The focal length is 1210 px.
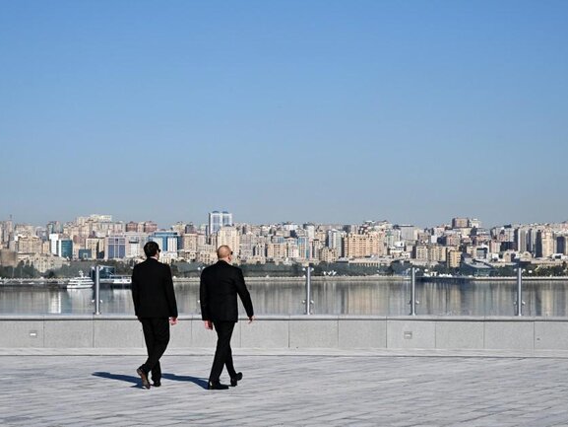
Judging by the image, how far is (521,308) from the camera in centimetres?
1908

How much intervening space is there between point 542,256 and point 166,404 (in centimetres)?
1400

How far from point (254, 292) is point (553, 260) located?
640 centimetres

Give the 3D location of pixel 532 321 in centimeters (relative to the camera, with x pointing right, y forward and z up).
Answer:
(384, 1872, -168)

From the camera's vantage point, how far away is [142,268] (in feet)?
43.2

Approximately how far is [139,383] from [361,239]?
51.3 ft

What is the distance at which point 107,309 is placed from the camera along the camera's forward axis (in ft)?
62.4

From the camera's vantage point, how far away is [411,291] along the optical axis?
1921cm

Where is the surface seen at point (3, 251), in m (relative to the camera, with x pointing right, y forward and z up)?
(-4.77, 20.56, -0.65)

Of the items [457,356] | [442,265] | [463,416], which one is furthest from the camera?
[442,265]

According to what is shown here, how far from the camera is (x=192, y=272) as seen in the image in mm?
20553

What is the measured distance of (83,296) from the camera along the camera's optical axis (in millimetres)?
19184

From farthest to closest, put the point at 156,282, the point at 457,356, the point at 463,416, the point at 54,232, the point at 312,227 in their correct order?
the point at 312,227 → the point at 54,232 → the point at 457,356 → the point at 156,282 → the point at 463,416

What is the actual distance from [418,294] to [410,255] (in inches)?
180

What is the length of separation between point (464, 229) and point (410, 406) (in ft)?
121

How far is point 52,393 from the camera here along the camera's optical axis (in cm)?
1225

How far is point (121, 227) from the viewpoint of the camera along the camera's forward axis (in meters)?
36.9

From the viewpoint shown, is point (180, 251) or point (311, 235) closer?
point (180, 251)

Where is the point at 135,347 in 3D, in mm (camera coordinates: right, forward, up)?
(-2303, 18743, -2075)

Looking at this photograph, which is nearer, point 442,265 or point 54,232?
point 442,265

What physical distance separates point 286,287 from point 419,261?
2.75 m

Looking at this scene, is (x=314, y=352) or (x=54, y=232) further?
(x=54, y=232)

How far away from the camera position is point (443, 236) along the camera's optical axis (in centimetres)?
3801
